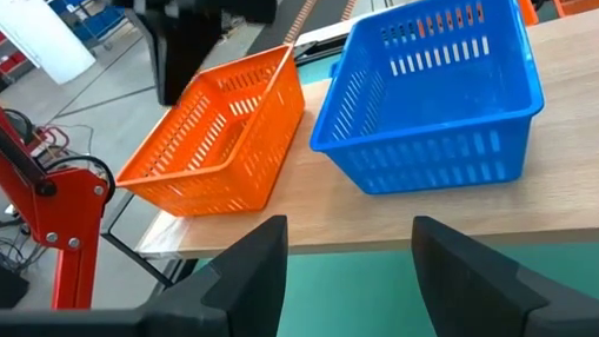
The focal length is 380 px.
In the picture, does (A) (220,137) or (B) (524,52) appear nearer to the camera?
(B) (524,52)

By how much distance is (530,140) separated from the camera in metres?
0.214

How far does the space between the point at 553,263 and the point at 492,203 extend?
0.516 feet

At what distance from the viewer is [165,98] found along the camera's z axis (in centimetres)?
31.3

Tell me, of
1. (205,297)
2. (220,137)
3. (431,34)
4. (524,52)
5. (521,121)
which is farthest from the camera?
(220,137)

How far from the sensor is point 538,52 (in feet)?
0.869

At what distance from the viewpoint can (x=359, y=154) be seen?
8.10 inches

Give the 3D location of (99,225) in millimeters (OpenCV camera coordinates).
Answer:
(-137, 39, 268)

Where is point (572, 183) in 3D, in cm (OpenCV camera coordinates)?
(13.8, 0.7, 18.5)

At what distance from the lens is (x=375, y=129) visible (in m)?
0.286

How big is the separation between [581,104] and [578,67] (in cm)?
3.7

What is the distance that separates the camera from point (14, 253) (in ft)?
8.926

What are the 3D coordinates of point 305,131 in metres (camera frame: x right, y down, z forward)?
(0.006, -0.032, 0.331)

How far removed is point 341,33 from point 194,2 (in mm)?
595

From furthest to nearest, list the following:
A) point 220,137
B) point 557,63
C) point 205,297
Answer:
1. point 220,137
2. point 557,63
3. point 205,297

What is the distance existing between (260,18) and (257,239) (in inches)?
8.03

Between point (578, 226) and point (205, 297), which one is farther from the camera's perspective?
point (578, 226)

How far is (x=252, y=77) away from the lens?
35.8 centimetres

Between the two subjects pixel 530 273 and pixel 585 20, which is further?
pixel 585 20

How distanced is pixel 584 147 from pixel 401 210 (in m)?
0.102

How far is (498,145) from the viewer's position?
0.583 feet

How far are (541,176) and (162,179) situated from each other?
23.2 cm

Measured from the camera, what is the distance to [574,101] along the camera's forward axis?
0.219 metres
